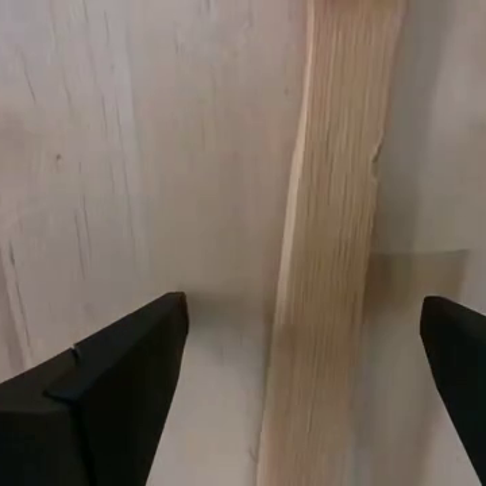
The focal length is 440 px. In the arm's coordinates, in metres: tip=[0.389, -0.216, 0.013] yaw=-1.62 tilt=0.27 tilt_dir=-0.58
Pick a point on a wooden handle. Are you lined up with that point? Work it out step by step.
Wooden handle: pixel (353, 26)
Where the gripper would land: (305, 322)
Gap right in the picture ≈ 0.010 m
Gap up in the picture ≈ 0.069 m
Picture right, in the arm's axes = (cos(yaw), sin(yaw)) = (cos(-1.62), sin(-1.62)) = (-0.049, -0.999)
Picture up, in the arm's axes = (-sin(yaw), cos(yaw)) = (0.999, -0.049)
Move = gap right · picture right + gap up · picture up = 0.010 · (-0.049, -0.999) + 0.069 · (0.999, -0.049) = (0.068, -0.013) m
Goal = tip + move = (0.389, -0.216) + (0.068, -0.013) = (0.457, -0.229) m
Distance to move = √(0.068² + (-0.013)²) = 0.069 m
Lined up (within 0.02 m)? 0.069 ≥ 0.02, so no
